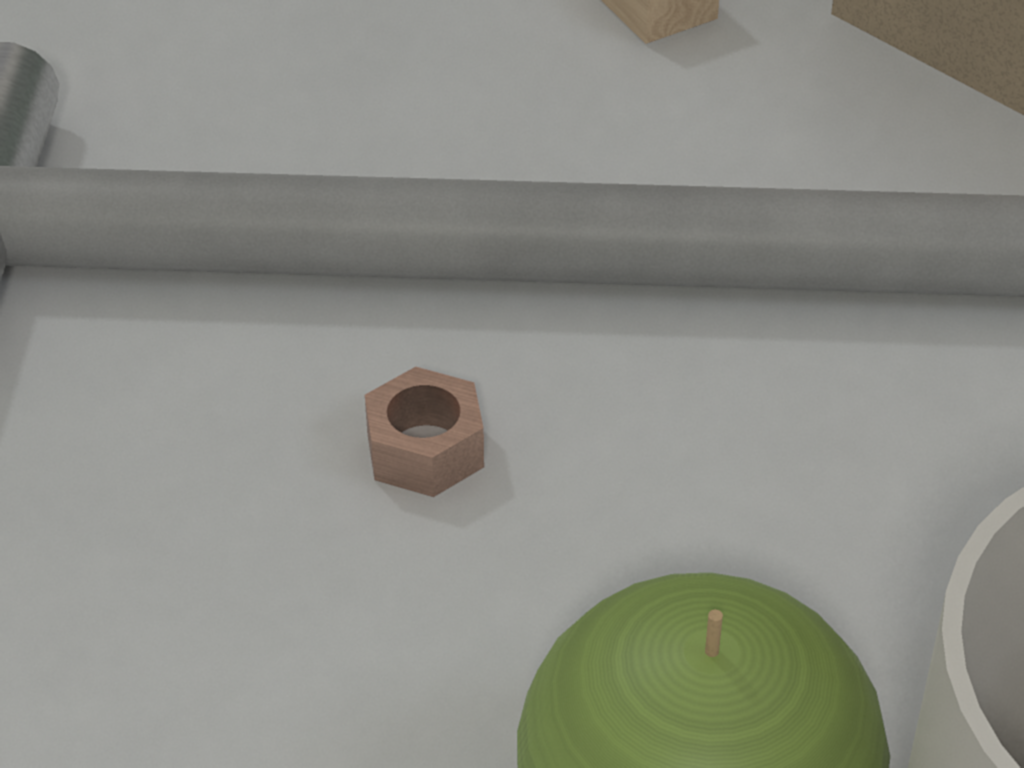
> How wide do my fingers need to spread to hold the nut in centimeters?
2.6
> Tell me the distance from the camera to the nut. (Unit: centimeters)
51.1
